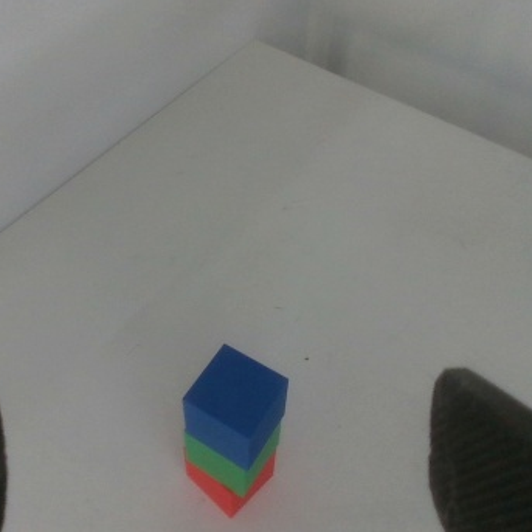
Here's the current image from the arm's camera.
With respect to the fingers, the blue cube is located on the right.
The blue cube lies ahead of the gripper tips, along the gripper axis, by 289 millimeters.
